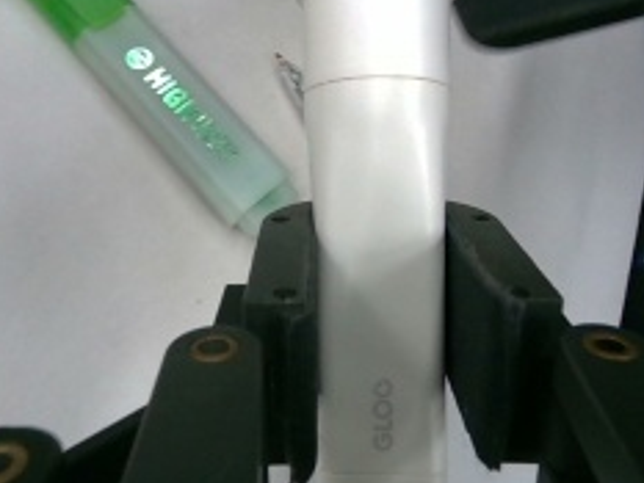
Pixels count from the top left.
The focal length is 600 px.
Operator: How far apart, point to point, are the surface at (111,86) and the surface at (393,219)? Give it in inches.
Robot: Around 5 in
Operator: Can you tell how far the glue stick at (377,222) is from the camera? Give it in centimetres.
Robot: Around 8 cm
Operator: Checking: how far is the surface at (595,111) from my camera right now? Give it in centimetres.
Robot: Around 25 cm
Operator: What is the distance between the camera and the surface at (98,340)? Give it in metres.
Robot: Around 0.17 m
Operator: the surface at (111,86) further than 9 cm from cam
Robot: Yes
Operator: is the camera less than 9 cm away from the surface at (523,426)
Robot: Yes
